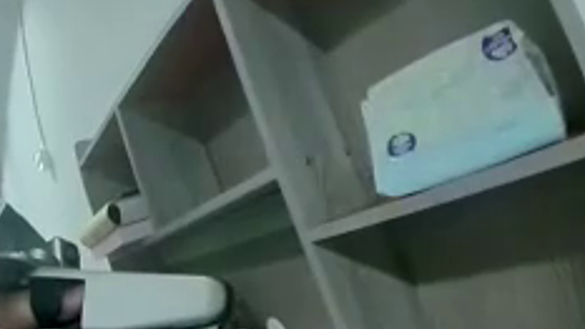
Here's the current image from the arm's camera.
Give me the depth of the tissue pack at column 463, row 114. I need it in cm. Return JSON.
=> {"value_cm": 25.3}
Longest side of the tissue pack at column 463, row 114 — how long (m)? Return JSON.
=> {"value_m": 0.134}
